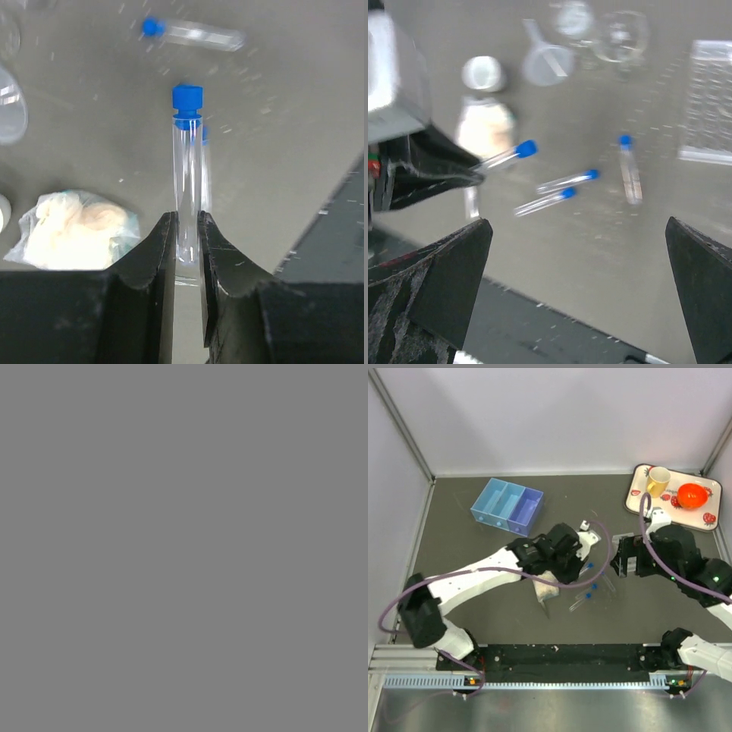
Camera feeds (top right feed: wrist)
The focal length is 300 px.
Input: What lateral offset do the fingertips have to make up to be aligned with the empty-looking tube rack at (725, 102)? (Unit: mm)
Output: 173 millimetres right.
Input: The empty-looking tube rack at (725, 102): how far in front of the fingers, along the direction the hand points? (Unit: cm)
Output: 22.5 centimetres.
